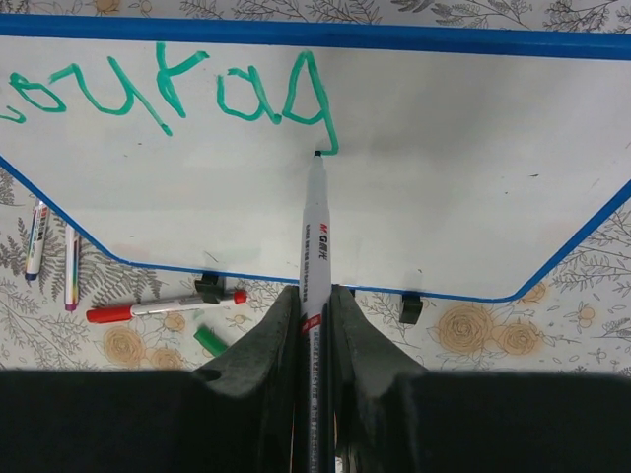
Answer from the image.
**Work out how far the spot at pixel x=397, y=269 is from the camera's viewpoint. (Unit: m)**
0.262 meters

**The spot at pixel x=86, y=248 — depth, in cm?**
35.8 centimeters

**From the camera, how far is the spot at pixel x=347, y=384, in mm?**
71 millimeters

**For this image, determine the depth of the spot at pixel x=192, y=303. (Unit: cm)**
35.3 centimeters

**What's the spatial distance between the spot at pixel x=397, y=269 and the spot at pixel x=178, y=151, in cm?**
14.5 centimeters

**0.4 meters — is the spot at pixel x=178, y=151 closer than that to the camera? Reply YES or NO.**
YES

